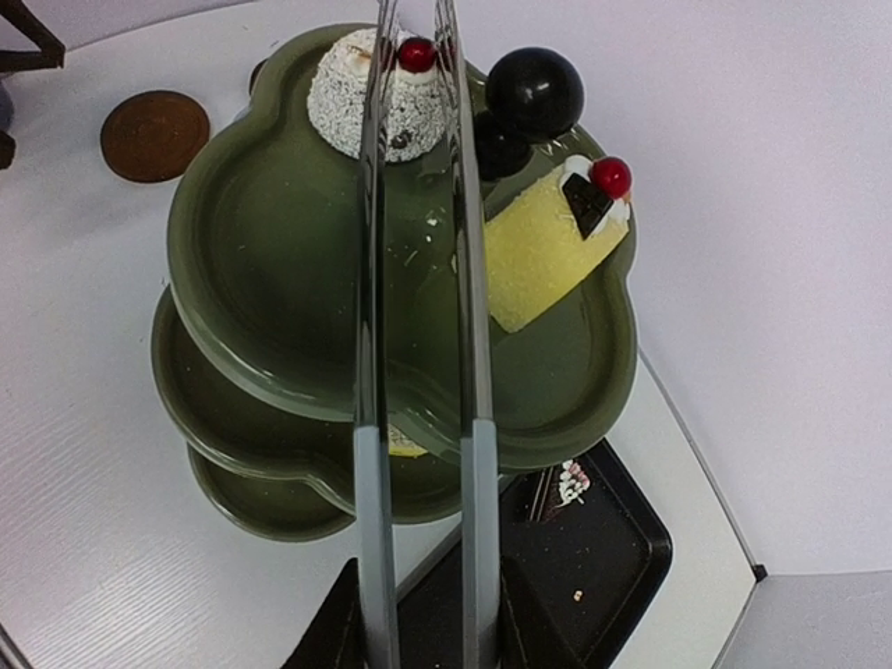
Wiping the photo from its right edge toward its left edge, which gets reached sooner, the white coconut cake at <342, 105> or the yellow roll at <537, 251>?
The yellow roll.
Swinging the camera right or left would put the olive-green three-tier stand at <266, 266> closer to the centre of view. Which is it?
Left.
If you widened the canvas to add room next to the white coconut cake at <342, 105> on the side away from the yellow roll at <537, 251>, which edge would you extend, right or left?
Left.
